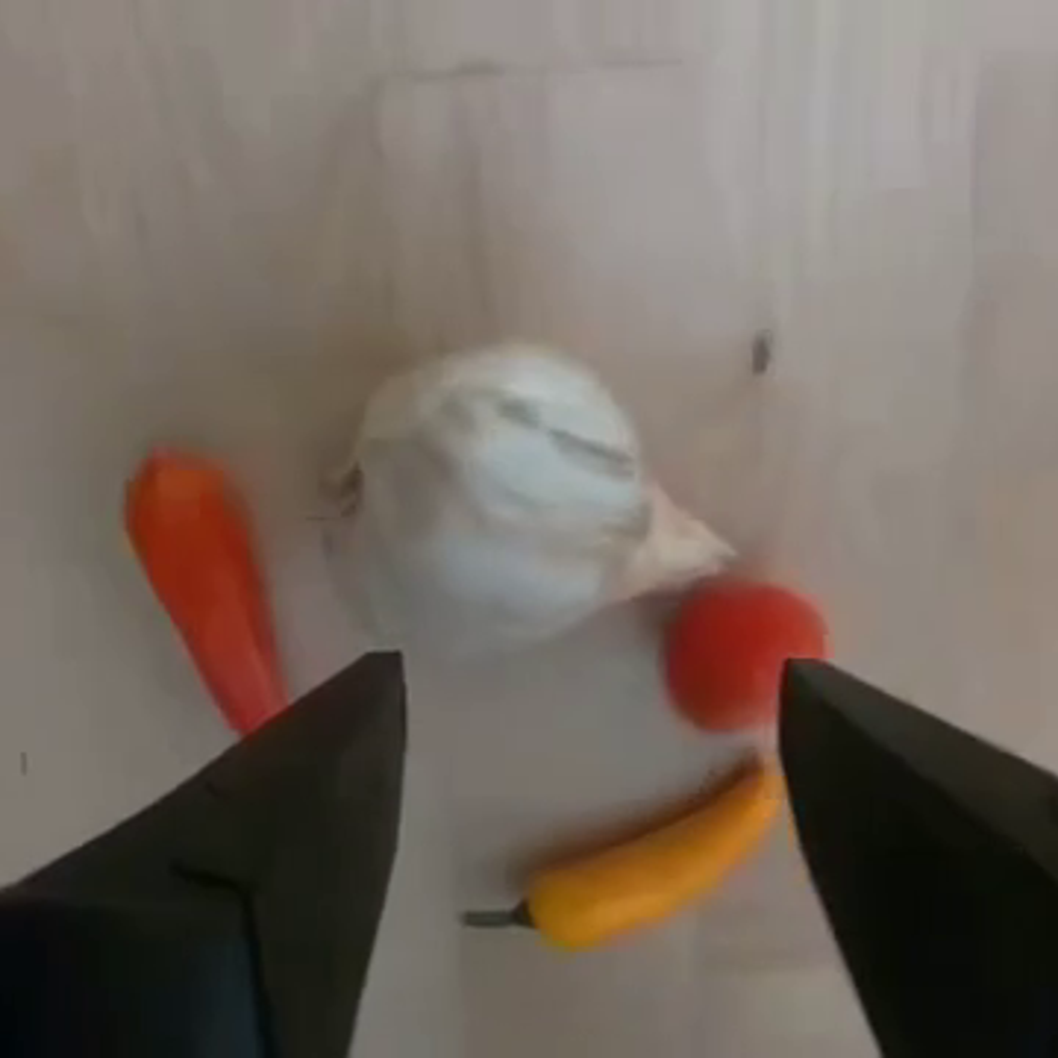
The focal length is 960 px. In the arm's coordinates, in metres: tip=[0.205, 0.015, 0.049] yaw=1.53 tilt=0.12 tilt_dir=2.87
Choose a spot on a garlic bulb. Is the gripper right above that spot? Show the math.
Garlic bulb: at (506, 504)
Where the gripper would land: (585, 637)
Gap right in the image ≈ -0.011 m
Gap up in the image ≈ 0.020 m
Image right, in the arm's axes = (cos(yaw), sin(yaw)) = (cos(1.53), sin(1.53)) = (0.041, 0.999)
Image up, in the arm's axes = (-sin(yaw), cos(yaw)) = (-0.999, 0.041)
Move = gap right × image right + gap up × image up = -0.011 × (0.041, 0.999) + 0.020 × (-0.999, 0.041) = (-0.020, -0.010) m
Goal = tip + move = (0.205, 0.015) + (-0.020, -0.010) = (0.185, 0.005) m
Length of the move = √((-0.020)² + (-0.010)²) = 0.022 m
Lined up (within 0.02 m)? 0.022 ≥ 0.02, so no
